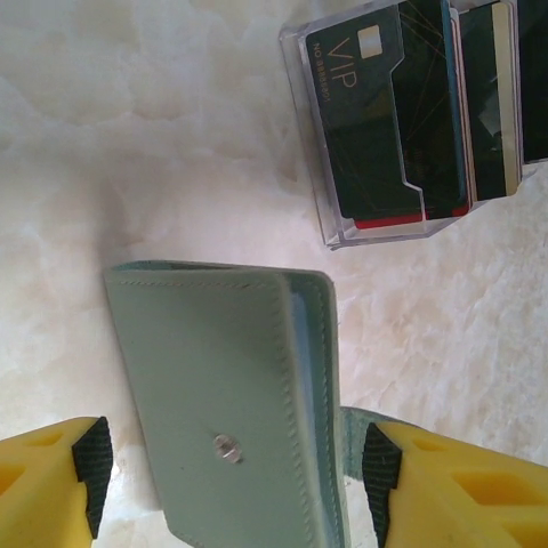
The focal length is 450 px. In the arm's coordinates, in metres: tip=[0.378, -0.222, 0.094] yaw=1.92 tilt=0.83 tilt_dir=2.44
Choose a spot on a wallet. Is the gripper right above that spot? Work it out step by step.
Wallet: pixel (231, 351)
Spot straight below the gripper: (77, 365)
Offset right in the image ≈ 0.019 m
Offset up in the image ≈ 0.012 m
Image right, in the arm's axes = (cos(yaw), sin(yaw)) = (cos(1.92), sin(1.92)) = (-0.342, 0.940)
Image up, in the arm's axes = (-sin(yaw), cos(yaw)) = (-0.940, -0.342)
Move = offset right × image right + offset up × image up = 0.019 × (-0.342, 0.940) + 0.012 × (-0.940, -0.342) = (-0.018, 0.014) m
Target = tip + move = (0.378, -0.222) + (-0.018, 0.014) = (0.360, -0.208) m
Length of the move = √((-0.018)² + 0.014²) = 0.023 m
Lined up (within 0.02 m)? 0.023 ≥ 0.02, so no
